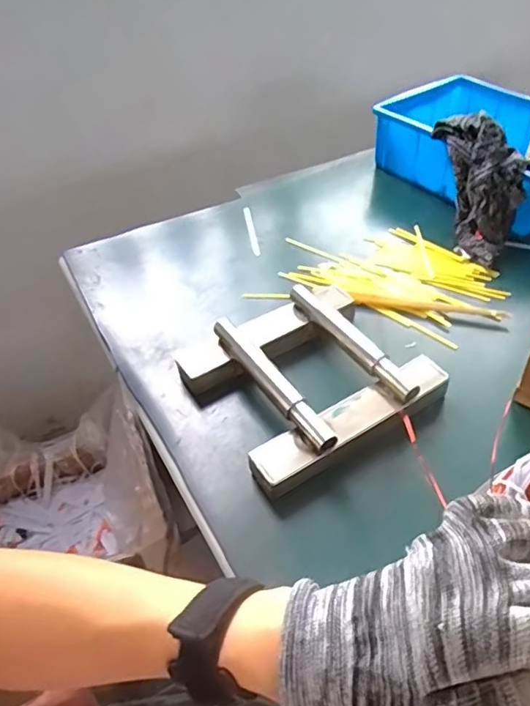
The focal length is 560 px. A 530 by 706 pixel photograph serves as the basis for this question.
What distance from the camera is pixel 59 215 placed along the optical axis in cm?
135.4

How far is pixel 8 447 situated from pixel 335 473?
821 millimetres

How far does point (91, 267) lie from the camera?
0.687m

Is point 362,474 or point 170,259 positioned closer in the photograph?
point 362,474

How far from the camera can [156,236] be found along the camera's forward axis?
2.395ft

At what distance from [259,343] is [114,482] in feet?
1.513

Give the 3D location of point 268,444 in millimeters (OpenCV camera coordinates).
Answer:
(3, 76, 463)

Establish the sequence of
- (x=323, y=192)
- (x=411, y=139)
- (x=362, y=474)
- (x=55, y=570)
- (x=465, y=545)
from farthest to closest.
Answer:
(x=323, y=192) → (x=411, y=139) → (x=362, y=474) → (x=55, y=570) → (x=465, y=545)

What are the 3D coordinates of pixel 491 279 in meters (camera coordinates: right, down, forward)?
(0.266, -0.086, 0.648)

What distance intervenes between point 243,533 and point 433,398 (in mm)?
216

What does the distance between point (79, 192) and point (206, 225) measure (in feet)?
2.300

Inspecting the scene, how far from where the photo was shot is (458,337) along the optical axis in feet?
1.917

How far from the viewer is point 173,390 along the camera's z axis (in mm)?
550

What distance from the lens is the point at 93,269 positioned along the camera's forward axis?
687 mm

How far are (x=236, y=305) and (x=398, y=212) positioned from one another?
34.7 cm

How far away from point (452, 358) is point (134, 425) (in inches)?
20.92

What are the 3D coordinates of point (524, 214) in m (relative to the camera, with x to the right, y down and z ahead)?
(0.319, -0.170, 0.678)

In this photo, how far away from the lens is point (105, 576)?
0.302m

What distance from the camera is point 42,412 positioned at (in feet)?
4.253

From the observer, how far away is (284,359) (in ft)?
1.891

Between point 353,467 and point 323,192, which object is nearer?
point 353,467

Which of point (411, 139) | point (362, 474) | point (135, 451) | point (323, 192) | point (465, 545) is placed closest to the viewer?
point (465, 545)

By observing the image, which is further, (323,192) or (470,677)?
(323,192)
